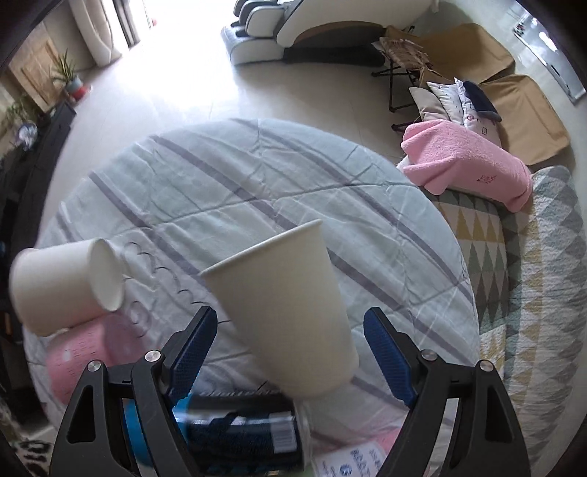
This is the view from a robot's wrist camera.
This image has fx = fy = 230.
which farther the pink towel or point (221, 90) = Point (221, 90)
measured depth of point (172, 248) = 0.15 m
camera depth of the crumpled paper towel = No crumpled paper towel in view
